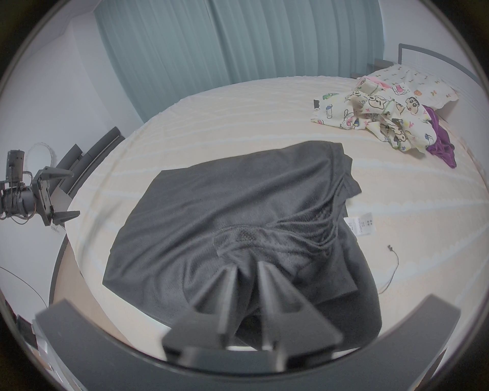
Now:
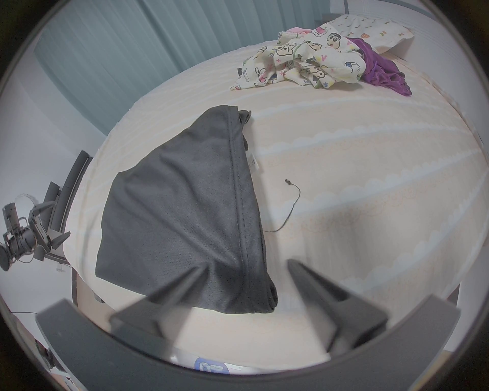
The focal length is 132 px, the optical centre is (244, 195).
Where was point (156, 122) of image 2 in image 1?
[216, 126]
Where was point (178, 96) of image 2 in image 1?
[242, 107]
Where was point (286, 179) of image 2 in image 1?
[389, 245]
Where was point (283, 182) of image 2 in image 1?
[385, 247]
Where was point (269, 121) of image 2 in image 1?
[365, 174]
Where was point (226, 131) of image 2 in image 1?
[328, 172]
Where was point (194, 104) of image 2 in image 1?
[268, 122]
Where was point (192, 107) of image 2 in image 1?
[266, 124]
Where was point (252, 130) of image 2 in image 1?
[352, 180]
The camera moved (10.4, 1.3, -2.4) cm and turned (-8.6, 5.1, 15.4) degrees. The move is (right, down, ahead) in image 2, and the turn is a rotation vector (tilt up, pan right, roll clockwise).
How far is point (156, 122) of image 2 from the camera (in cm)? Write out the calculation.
Match in image 1: (216, 126)
Lens distortion: too large to triangulate
Depth ≈ 31.9 cm
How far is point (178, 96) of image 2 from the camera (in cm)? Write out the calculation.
Match in image 1: (242, 107)
Lens distortion: too large to triangulate
Depth ≈ 37.1 cm
